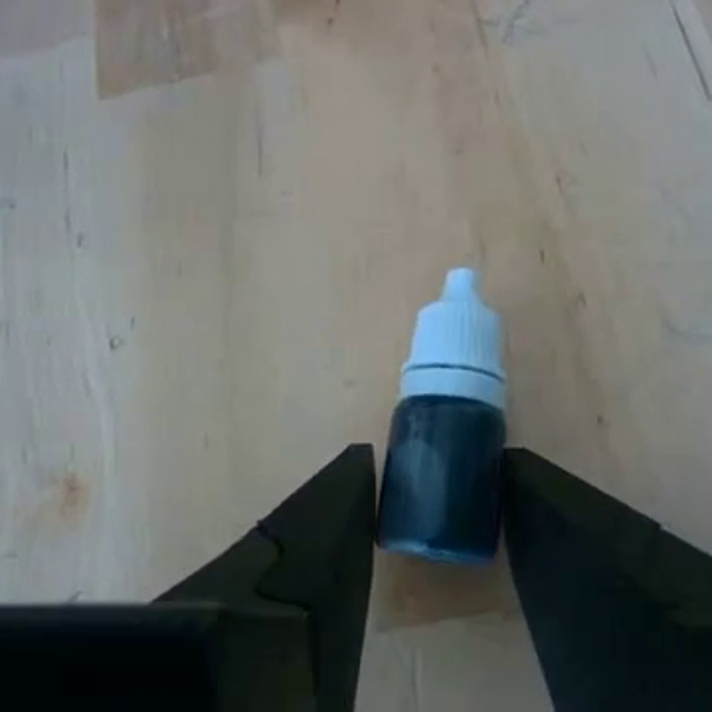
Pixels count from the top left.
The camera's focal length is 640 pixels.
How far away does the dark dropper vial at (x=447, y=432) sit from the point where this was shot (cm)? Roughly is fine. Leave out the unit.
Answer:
10
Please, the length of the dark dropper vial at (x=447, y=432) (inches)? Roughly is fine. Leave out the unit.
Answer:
2
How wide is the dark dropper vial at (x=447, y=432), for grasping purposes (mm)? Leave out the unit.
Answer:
17
